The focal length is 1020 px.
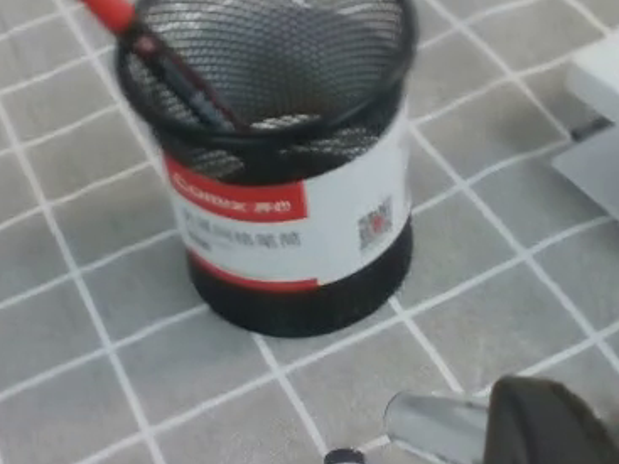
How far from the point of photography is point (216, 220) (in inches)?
12.46

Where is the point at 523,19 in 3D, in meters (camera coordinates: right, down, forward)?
(0.091, -0.091, 0.446)

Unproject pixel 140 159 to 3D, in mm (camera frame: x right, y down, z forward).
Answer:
(-70, -30, 419)

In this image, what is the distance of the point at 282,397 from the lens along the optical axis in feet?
1.117

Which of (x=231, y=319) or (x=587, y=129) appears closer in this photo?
(x=231, y=319)

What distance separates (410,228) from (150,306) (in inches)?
3.86

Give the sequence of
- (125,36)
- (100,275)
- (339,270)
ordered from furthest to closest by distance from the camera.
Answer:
(100,275) > (339,270) > (125,36)

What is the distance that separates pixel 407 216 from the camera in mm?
344

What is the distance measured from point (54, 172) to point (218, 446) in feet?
0.493

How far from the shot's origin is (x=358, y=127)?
0.948ft

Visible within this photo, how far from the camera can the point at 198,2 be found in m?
0.326

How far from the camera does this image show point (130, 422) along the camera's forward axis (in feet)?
1.116

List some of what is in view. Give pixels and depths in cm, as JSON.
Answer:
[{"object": "pen holder", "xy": [275, 145], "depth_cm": 28.5}]

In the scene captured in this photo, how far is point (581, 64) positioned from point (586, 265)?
0.072 m

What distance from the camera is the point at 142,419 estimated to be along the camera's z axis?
1.117 ft

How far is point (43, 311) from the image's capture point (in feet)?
1.230

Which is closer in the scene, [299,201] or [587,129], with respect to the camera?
[299,201]

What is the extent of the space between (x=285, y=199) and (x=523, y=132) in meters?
0.141
